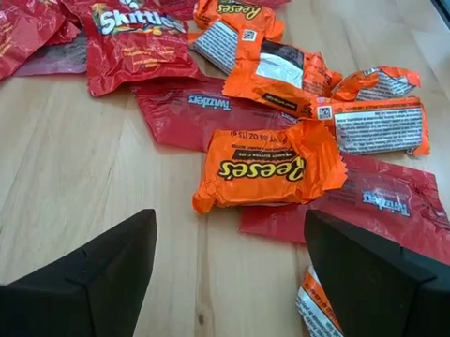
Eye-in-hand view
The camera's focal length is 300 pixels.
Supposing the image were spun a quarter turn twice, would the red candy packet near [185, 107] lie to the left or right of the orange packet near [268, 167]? right
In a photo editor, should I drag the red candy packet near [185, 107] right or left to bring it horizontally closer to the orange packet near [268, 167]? right
